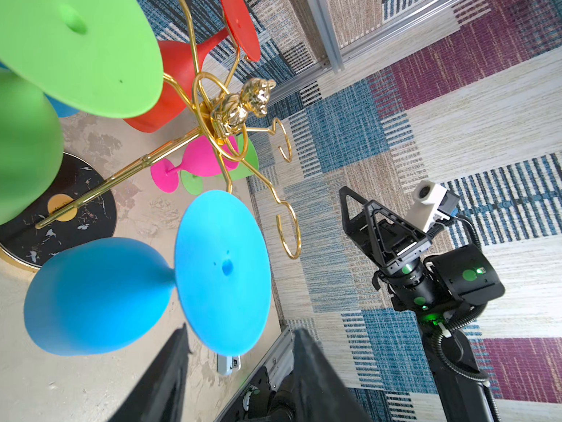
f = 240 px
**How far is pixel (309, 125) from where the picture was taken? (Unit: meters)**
0.826

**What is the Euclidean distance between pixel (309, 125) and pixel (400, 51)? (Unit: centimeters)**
29.6

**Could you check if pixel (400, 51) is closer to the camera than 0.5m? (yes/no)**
No.

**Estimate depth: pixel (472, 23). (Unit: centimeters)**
67.1

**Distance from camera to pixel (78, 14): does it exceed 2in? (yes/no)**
Yes.

